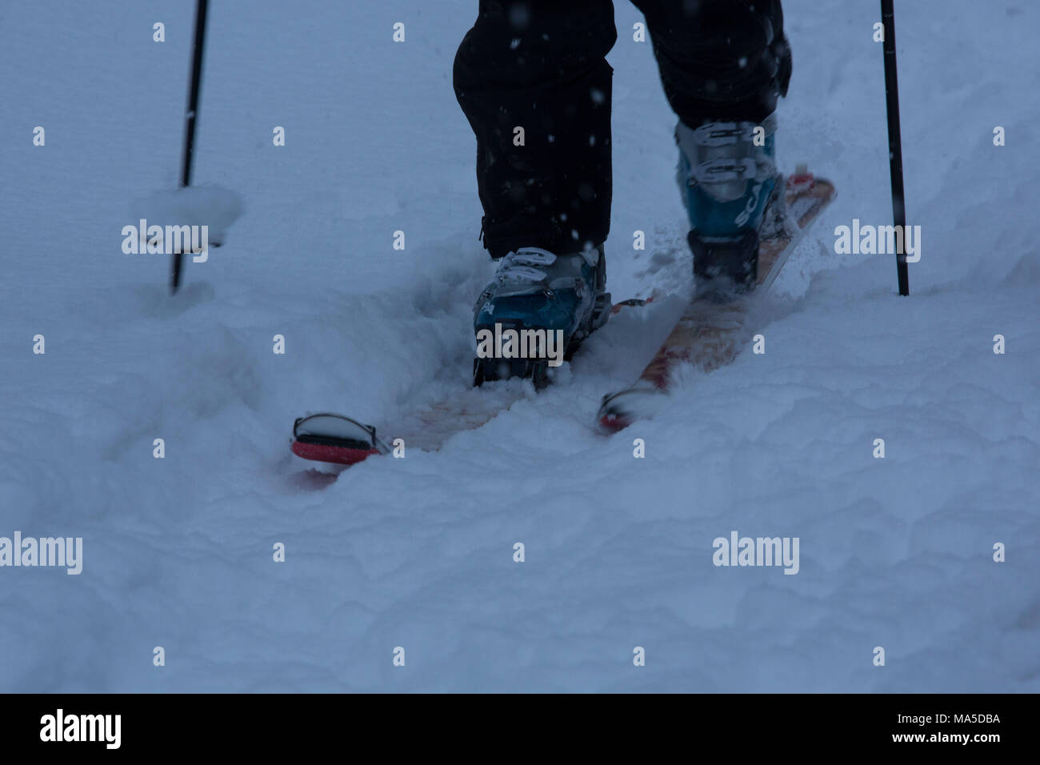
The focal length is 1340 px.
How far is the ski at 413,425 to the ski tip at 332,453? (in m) Straight line: 0.21 m.
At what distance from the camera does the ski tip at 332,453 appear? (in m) It's roughly 1.83 m from the lens.
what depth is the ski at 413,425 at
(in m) Somewhere near 2.02 m.
